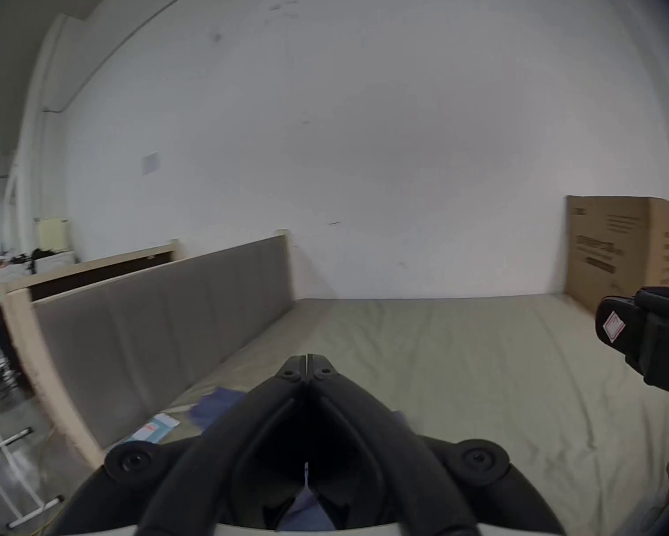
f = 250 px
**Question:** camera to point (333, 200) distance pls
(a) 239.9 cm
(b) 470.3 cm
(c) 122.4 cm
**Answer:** c

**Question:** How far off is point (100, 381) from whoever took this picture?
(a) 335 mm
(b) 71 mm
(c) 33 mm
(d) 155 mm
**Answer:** a

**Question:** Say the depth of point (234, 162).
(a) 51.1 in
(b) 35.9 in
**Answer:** a

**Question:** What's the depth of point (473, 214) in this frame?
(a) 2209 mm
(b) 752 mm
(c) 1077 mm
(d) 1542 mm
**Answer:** c

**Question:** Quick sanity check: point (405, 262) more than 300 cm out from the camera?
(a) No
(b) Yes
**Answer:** a

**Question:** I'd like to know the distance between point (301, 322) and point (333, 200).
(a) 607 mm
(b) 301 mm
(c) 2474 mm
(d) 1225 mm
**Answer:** a

